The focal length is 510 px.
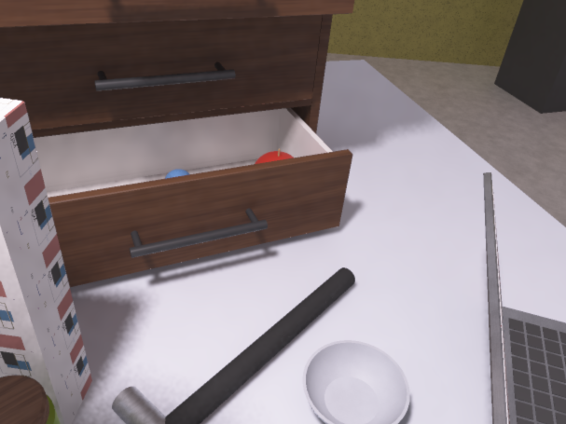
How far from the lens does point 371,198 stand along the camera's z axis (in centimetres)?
78.3

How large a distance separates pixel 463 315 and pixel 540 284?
0.14m

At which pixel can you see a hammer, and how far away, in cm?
(218,390), 46.9 cm

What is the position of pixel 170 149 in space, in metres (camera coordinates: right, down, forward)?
(-0.164, -0.091, 0.739)

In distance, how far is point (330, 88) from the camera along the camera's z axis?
110.6cm

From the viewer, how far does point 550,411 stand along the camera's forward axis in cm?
49.1

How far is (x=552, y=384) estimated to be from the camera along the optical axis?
517mm

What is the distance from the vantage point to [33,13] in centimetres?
44.1

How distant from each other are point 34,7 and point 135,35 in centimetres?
12.7

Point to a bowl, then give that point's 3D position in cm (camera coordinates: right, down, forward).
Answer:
(355,388), at (7.3, 17.7, 50.5)

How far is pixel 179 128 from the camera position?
0.72 metres

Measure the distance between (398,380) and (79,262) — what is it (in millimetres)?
356

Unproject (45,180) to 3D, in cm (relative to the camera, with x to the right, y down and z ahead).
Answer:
(-32.1, -4.3, 68.8)

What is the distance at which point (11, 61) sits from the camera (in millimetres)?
519

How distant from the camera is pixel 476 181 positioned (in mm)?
849
